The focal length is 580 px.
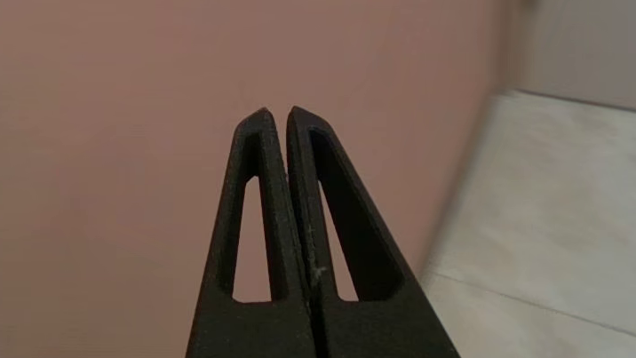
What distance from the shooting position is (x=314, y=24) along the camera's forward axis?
427 mm

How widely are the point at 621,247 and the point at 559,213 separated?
0.10 meters

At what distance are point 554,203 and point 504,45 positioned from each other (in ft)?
1.07

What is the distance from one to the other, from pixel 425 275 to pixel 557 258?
0.659ft

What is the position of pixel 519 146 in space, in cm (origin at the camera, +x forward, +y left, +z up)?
(113.5, -36.5, 6.3)

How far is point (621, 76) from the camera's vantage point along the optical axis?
1132 millimetres

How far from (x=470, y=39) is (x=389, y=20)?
0.38m

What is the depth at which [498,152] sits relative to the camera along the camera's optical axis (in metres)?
1.13

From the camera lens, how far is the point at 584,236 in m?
0.99

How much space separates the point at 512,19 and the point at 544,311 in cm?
54.1

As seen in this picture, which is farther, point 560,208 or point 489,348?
point 560,208

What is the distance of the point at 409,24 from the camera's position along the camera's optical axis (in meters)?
0.62

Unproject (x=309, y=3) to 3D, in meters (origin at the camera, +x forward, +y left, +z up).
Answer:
(0.412, 0.008, 0.126)

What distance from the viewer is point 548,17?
1100mm

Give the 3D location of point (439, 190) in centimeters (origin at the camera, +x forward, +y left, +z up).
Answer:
(92.7, -18.0, -1.7)

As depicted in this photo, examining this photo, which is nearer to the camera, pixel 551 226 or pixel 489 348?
pixel 489 348

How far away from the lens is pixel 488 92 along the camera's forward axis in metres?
1.16

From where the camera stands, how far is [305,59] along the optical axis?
0.43 m

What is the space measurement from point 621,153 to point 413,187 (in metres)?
0.52

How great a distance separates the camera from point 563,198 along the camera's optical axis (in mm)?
1044
